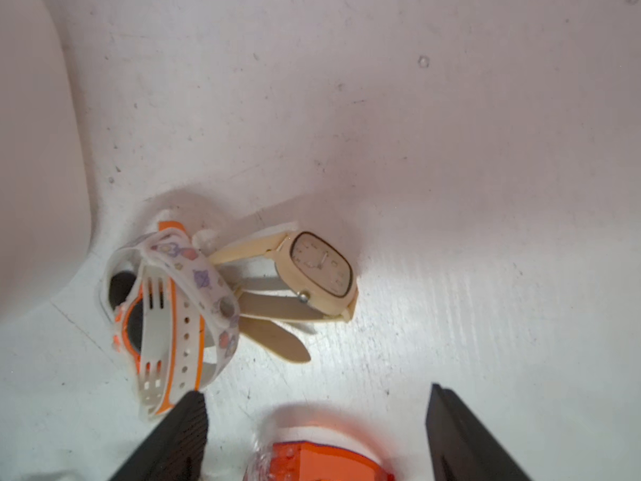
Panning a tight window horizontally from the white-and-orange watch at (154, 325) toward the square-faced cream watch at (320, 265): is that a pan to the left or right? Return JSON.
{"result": "right"}
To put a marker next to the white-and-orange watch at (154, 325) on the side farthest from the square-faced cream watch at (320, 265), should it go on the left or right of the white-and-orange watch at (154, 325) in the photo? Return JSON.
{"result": "left"}
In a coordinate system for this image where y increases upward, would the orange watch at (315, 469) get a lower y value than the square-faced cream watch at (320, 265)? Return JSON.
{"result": "yes"}
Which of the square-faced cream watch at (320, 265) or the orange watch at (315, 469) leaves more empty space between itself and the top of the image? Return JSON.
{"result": "the orange watch"}
